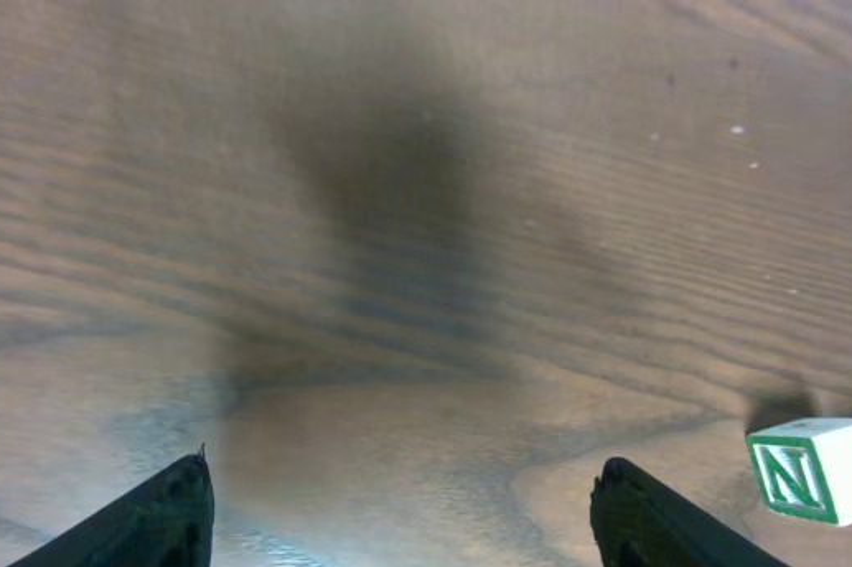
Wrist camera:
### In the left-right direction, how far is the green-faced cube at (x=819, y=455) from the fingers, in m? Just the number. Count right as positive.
0.14

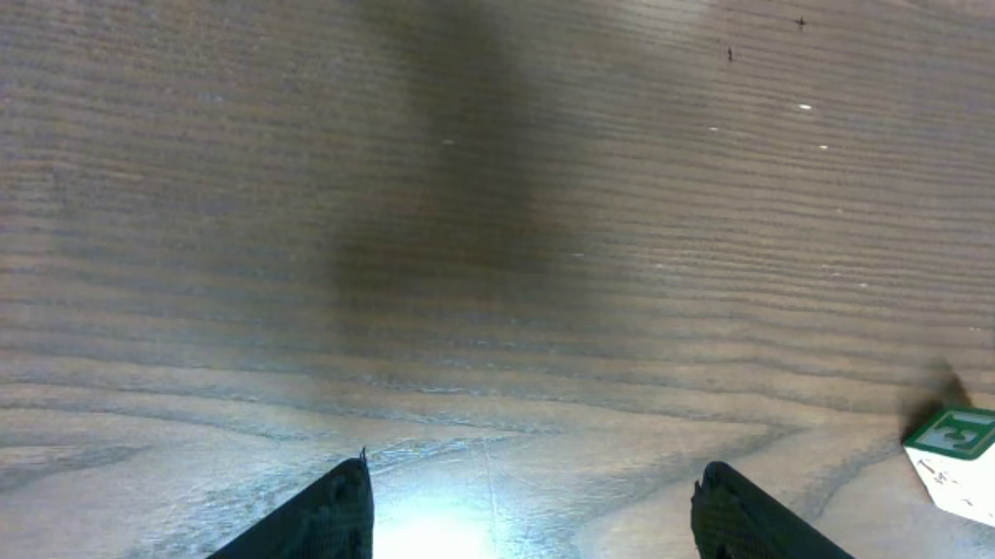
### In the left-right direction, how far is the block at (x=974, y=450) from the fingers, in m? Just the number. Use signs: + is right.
0.16

